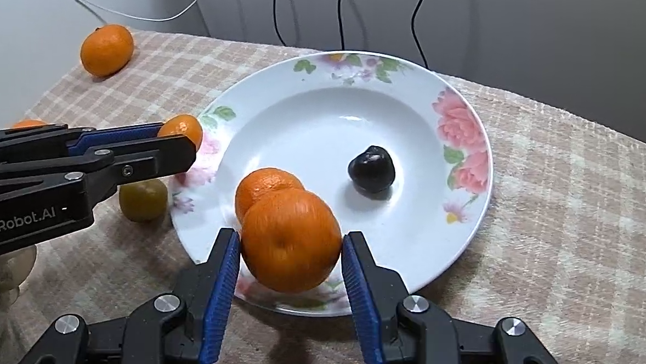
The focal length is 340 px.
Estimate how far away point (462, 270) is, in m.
0.148
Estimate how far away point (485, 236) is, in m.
0.156
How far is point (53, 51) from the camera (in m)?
0.399
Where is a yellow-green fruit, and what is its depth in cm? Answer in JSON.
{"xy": [143, 200], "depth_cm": 19.7}
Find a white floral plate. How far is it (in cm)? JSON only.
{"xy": [301, 115], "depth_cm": 23.0}
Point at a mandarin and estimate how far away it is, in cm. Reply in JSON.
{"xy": [292, 239], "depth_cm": 10.7}
